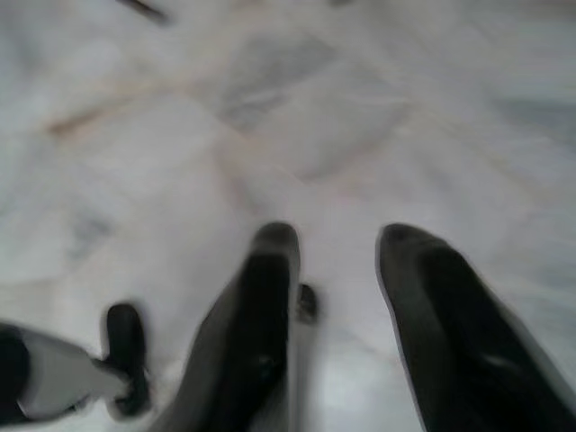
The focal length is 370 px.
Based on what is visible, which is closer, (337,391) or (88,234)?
(337,391)

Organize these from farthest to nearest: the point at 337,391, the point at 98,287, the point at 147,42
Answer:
the point at 147,42, the point at 98,287, the point at 337,391

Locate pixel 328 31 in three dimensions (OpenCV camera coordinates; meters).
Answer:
(0.088, -0.382, 0.772)

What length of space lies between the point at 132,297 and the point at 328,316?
14.47 inches

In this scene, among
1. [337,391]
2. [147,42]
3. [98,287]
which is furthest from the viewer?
[147,42]

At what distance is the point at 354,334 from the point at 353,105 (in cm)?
44.1

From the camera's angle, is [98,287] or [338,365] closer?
[338,365]

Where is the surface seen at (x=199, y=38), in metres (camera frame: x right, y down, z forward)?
(-0.193, -0.380, 0.796)

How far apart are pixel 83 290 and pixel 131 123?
1.168 feet

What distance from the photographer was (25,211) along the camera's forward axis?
0.78 m

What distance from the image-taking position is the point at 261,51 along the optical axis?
773mm

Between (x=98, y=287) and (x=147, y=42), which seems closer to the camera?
(x=98, y=287)

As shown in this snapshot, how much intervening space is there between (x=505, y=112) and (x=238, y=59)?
56.0 cm

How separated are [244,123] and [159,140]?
184 mm

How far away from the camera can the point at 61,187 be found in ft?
2.55

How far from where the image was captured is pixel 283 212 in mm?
672

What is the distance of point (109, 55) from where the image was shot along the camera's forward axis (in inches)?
32.28

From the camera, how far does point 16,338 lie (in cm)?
33.7

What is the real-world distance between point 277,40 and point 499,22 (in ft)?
1.53

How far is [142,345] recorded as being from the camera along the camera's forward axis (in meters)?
0.59

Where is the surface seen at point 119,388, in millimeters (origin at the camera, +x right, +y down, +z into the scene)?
(-234, 246, 504)

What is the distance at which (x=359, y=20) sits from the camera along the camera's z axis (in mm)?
773

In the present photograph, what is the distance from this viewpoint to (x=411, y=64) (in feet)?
2.47
